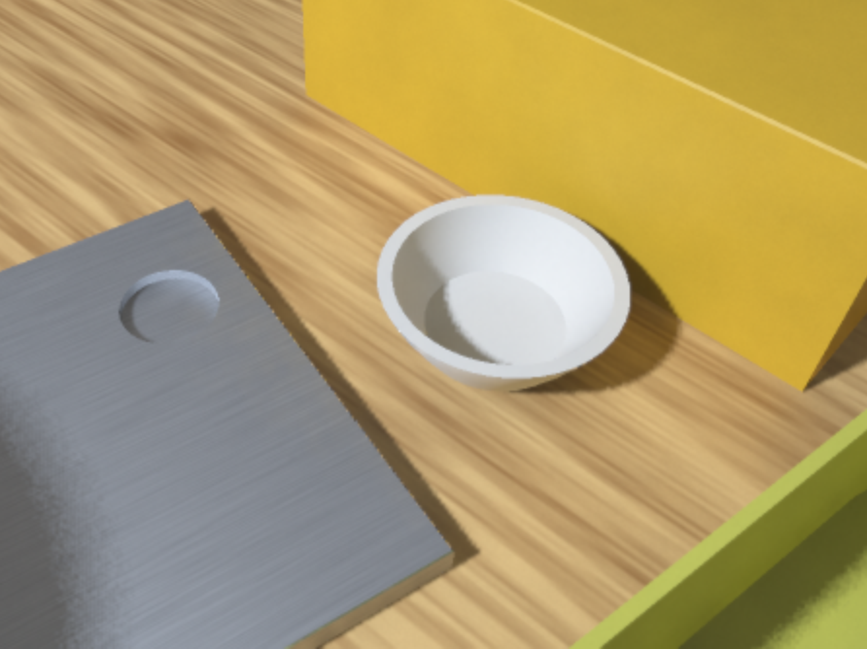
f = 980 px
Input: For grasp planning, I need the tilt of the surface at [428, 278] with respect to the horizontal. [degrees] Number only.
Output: 58
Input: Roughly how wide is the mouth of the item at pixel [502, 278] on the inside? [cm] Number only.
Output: 6.7
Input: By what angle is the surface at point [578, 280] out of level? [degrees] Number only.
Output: 60
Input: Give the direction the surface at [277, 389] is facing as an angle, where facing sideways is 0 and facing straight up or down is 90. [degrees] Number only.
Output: 90
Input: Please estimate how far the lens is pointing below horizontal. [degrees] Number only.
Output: 49
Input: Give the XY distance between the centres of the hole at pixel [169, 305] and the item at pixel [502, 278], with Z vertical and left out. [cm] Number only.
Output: 10.3
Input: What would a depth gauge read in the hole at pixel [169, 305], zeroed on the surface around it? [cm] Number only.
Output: 0.4
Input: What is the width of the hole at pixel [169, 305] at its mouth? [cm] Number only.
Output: 3.1
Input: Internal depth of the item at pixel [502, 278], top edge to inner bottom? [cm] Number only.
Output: 2.0
